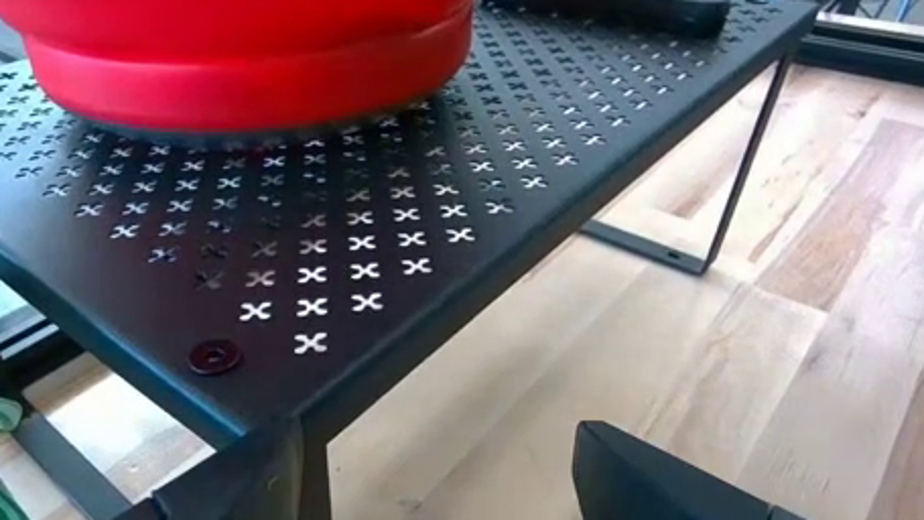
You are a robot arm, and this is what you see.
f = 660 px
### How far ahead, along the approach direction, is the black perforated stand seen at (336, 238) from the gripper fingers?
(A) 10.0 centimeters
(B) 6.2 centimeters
(B)

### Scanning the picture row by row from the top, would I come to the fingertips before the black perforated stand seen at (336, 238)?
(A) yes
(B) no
(B)

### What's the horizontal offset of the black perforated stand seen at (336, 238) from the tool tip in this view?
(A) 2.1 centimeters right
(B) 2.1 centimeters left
(B)

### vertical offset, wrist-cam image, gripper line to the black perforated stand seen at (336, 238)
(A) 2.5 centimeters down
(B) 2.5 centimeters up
(B)

